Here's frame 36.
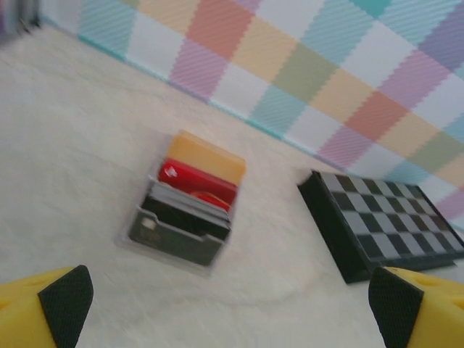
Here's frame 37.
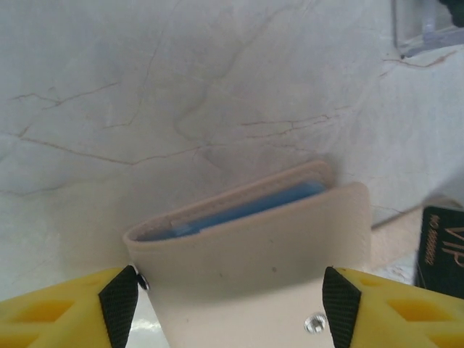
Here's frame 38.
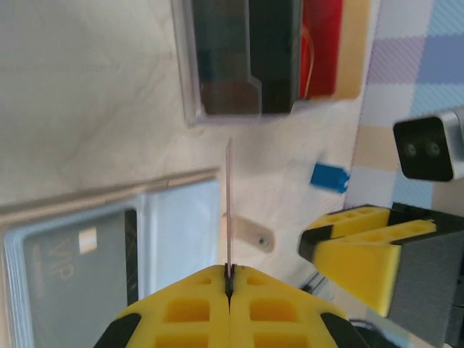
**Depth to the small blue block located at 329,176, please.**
about 38.2 cm

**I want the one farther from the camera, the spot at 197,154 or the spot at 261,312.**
the spot at 197,154

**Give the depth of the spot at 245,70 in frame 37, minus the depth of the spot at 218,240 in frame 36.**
-20.3 cm

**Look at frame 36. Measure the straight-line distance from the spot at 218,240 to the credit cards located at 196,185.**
about 6.5 cm

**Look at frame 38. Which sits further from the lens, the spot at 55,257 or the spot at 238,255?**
the spot at 238,255

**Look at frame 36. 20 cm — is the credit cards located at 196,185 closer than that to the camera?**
no

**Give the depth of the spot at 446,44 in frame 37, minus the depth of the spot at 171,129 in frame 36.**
-34.3 cm

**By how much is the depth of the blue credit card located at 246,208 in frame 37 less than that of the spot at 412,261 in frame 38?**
3.1 cm

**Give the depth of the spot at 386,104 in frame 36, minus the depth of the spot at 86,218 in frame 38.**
39.9 cm

